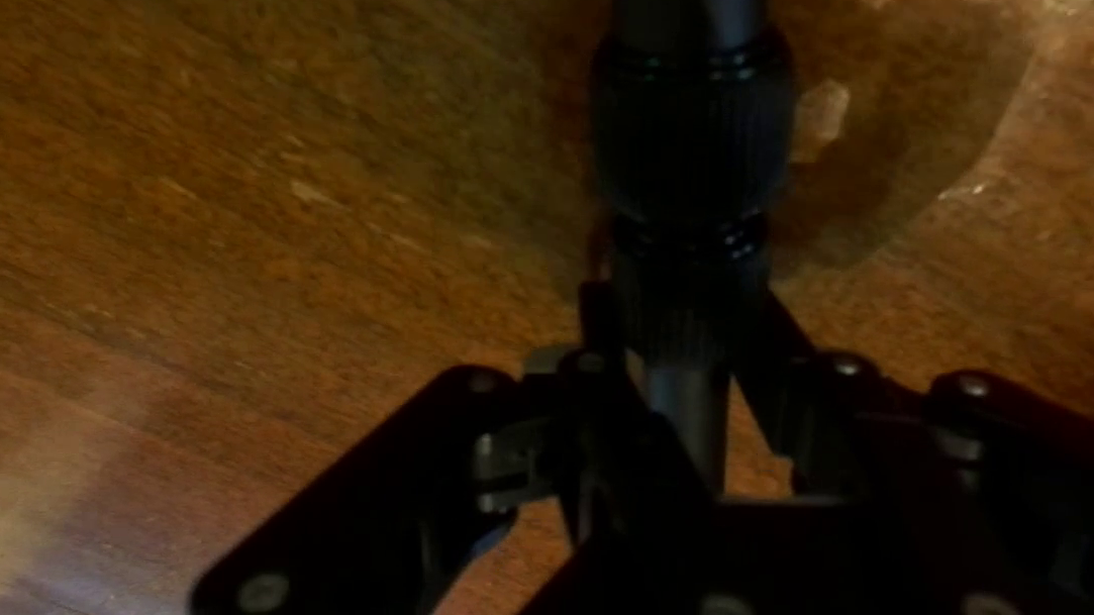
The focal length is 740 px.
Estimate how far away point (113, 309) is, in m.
0.213
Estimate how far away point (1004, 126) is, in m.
0.140
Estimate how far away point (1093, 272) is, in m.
0.154
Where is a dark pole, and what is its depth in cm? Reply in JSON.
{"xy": [690, 88], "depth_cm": 11.9}
